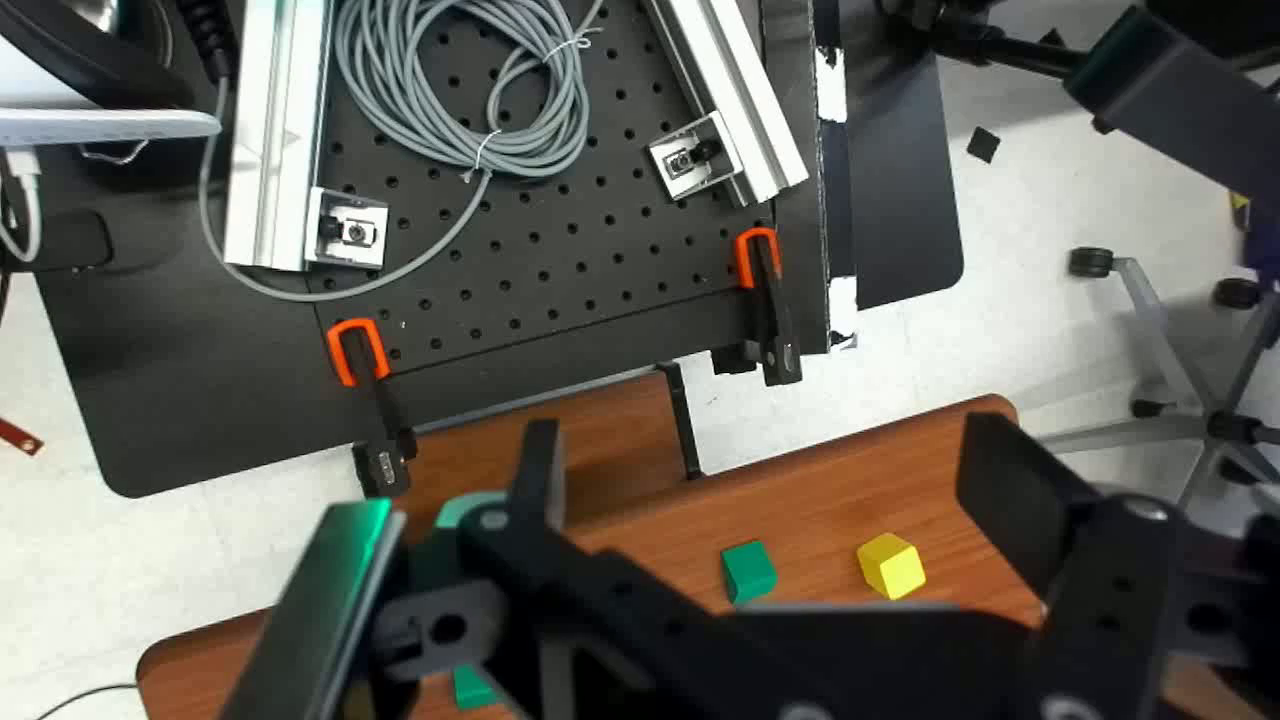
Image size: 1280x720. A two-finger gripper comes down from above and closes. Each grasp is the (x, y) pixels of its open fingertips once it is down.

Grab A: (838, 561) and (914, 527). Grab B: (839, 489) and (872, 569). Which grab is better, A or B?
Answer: A

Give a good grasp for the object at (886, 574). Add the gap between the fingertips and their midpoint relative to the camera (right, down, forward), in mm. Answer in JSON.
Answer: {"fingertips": [[859, 601], [903, 515]], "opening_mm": 69, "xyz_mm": [170, 139, 520]}

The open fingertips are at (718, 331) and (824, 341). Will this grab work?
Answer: Yes

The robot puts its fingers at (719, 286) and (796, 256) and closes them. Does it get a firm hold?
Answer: Yes

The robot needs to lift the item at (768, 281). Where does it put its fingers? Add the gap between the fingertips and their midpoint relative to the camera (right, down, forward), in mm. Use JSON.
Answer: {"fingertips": [[736, 314], [794, 299]], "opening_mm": 42, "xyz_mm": [82, -37, 484]}

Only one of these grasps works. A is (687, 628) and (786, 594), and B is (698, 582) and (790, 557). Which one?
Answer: B

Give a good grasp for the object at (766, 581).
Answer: [[710, 579], [778, 559]]

